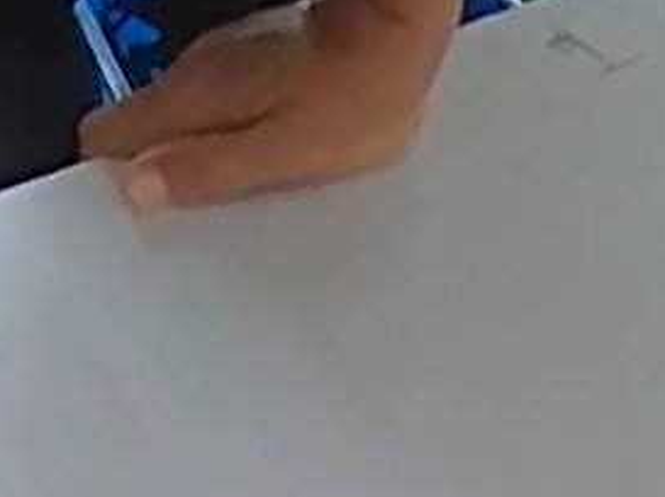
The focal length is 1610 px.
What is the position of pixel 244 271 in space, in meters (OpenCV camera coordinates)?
(-0.031, 0.008, 0.581)

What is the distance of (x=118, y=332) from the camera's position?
56.4 cm

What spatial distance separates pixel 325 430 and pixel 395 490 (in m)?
0.032

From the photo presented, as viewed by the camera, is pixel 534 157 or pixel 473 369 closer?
pixel 473 369

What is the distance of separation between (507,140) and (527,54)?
2.69 inches

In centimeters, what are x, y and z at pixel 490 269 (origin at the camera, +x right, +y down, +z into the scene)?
(5.7, 0.8, 58.0)

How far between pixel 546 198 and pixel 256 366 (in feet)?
0.434

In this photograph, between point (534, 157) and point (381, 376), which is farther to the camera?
point (534, 157)

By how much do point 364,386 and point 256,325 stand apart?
4.6 cm

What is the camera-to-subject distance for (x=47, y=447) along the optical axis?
0.539m

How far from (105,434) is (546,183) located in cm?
19.1

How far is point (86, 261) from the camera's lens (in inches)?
22.94

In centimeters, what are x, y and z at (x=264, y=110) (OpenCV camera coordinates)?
(-2.5, -5.1, 60.5)

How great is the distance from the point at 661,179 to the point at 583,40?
0.099 meters

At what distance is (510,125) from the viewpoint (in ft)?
2.077

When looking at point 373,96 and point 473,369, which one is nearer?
point 473,369

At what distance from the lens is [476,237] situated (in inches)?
23.43

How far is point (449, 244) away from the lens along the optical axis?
23.26 inches

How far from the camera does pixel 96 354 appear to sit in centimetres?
55.9

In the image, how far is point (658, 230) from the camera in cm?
59.1

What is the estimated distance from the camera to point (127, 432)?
0.541 meters
